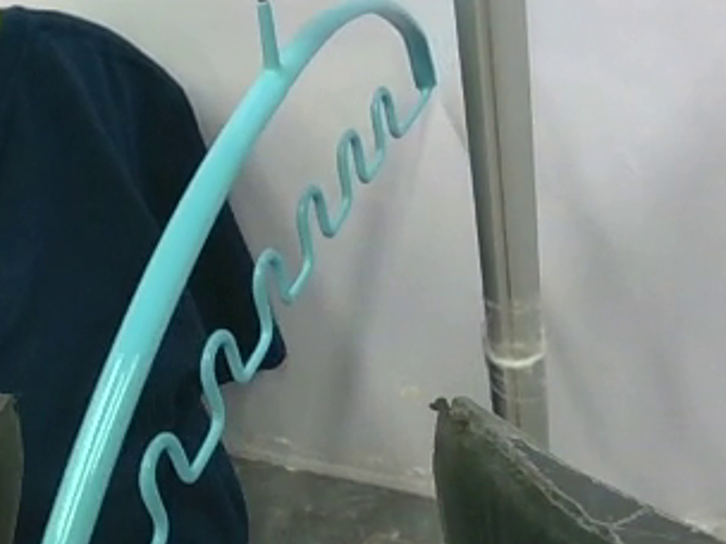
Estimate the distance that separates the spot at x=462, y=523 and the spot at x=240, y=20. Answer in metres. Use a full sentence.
The vector from the spot at x=462, y=523 to the spot at x=240, y=20 has a length of 0.464 m.
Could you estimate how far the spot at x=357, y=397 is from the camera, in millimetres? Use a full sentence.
In this image, the depth of the spot at x=357, y=397 is roughly 715 mm.
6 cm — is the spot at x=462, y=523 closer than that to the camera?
no
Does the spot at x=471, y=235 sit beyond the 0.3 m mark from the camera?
yes
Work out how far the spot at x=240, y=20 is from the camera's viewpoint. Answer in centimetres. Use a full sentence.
The spot at x=240, y=20 appears at a camera distance of 54.9 cm.
